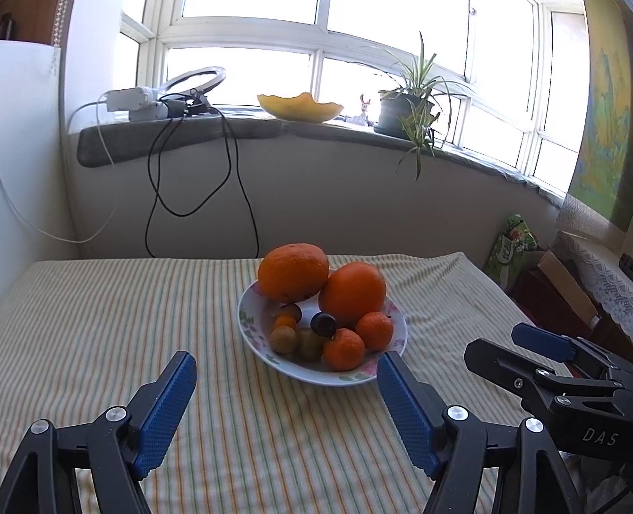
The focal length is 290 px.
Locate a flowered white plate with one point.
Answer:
(394, 344)

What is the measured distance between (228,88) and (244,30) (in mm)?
277

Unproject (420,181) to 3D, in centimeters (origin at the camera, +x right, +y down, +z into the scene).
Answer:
(24.7, -18.1, 64.2)

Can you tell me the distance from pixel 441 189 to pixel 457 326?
429 millimetres

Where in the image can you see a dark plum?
[323, 324]

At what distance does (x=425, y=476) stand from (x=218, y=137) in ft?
1.856

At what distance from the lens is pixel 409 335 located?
321 mm

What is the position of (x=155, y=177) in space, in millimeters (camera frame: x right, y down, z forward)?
(-293, -154, 464)

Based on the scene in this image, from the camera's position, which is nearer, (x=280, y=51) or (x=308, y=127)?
(x=308, y=127)

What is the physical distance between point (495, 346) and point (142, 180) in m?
0.576

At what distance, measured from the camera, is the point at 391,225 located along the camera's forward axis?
682mm

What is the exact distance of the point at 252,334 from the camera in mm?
251

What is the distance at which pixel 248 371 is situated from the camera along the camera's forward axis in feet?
0.810

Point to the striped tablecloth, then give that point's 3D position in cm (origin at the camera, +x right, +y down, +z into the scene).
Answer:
(104, 323), at (-23.3, 7.0, 25.2)

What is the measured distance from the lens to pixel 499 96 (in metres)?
1.346

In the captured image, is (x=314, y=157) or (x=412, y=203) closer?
(x=314, y=157)

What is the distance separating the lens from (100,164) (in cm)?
42.3

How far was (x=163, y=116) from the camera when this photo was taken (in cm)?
46.4

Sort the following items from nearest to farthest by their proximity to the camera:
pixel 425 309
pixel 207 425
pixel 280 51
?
pixel 207 425
pixel 425 309
pixel 280 51

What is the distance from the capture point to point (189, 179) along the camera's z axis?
0.498m
